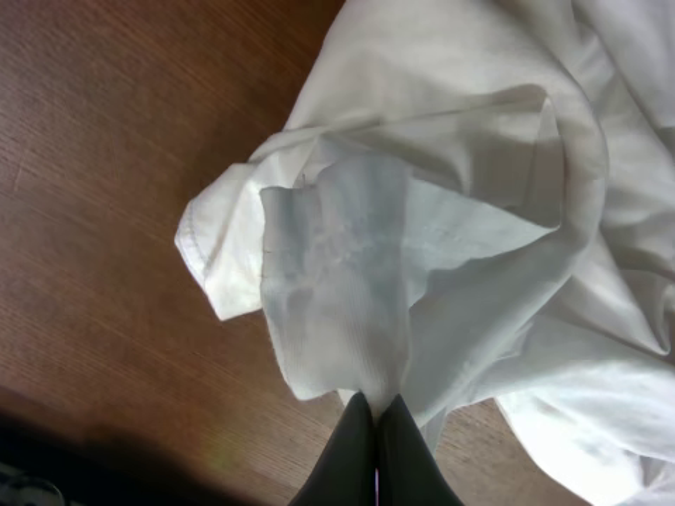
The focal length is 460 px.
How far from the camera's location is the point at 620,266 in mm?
243

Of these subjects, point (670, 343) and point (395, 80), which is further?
point (670, 343)

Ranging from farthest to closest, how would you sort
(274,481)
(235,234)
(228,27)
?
(274,481), (235,234), (228,27)

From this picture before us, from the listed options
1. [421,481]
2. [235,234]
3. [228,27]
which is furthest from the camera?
[235,234]

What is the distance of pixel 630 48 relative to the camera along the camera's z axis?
0.205 metres

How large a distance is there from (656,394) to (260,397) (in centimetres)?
22.8

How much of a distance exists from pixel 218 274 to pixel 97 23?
117 mm

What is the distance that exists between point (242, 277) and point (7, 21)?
14.0cm

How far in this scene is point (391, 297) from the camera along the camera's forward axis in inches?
4.52

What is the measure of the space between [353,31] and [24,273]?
19.5 cm

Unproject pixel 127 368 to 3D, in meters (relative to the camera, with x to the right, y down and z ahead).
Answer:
(-0.113, 0.063, 0.259)

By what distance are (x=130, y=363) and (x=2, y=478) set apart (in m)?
0.089

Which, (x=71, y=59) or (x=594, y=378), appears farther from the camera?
(x=594, y=378)

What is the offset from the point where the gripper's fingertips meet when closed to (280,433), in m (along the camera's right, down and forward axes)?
(-0.042, 0.075, 0.184)

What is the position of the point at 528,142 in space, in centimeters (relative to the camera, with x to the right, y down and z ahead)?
(9.1, -5.3, 20.9)

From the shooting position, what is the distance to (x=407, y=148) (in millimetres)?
208

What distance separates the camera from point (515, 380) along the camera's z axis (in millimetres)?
242

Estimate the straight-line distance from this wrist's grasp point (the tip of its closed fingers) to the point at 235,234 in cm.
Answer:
14.4

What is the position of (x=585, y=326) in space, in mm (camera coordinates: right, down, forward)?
(138, 41, 241)

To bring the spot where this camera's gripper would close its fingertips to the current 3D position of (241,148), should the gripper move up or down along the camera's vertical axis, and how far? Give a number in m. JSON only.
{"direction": "up", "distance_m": 0.083}

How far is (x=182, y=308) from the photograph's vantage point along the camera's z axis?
247mm

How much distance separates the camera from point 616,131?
0.705ft

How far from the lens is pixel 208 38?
0.656 ft

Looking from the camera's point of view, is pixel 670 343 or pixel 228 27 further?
pixel 670 343

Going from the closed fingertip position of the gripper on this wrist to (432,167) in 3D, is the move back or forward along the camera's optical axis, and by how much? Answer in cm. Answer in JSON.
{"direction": "forward", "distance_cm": 11.4}

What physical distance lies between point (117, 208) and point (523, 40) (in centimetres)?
20.1

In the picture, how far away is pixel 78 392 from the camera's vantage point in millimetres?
263
